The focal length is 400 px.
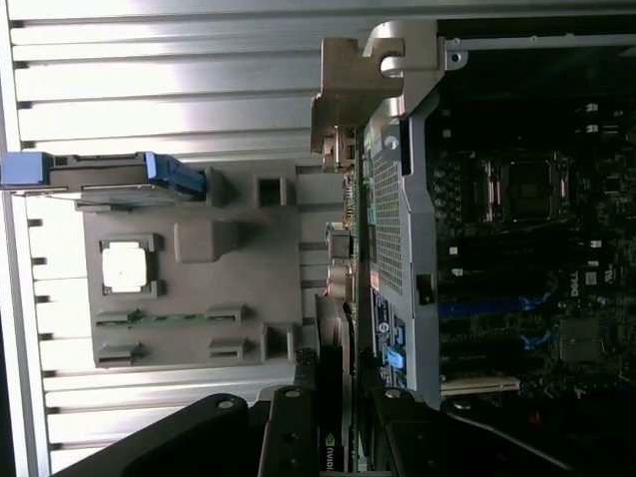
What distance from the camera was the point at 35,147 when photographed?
40.5cm

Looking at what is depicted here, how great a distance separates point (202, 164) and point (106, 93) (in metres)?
0.124

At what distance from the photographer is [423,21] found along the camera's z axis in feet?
0.798

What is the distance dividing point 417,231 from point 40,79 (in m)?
0.414

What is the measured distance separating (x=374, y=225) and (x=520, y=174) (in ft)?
0.537

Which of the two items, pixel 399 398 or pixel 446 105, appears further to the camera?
pixel 446 105

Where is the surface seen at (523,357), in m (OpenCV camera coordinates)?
(0.216, 0.125, 0.409)

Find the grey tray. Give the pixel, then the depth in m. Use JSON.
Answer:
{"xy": [269, 259], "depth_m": 0.410}

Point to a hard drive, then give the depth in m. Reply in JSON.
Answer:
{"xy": [109, 171], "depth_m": 0.253}

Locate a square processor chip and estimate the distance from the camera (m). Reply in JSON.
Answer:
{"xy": [125, 267], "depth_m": 0.387}

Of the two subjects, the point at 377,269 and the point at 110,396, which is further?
the point at 110,396

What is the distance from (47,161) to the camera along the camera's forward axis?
251mm

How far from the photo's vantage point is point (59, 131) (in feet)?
1.330

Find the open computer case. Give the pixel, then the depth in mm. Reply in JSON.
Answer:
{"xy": [398, 198], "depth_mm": 274}

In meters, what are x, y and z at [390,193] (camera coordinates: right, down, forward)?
(0.054, -0.034, 0.299)

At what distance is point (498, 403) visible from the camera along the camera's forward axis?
40.8 centimetres

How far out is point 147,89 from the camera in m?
0.406

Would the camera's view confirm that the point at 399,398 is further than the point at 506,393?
No

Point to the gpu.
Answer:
(330, 450)

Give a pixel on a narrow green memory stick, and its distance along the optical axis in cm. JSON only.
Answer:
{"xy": [169, 319], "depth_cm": 39.4}

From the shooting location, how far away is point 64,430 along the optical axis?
1.365 feet

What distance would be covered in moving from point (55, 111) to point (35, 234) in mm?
130

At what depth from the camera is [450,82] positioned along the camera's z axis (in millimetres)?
331
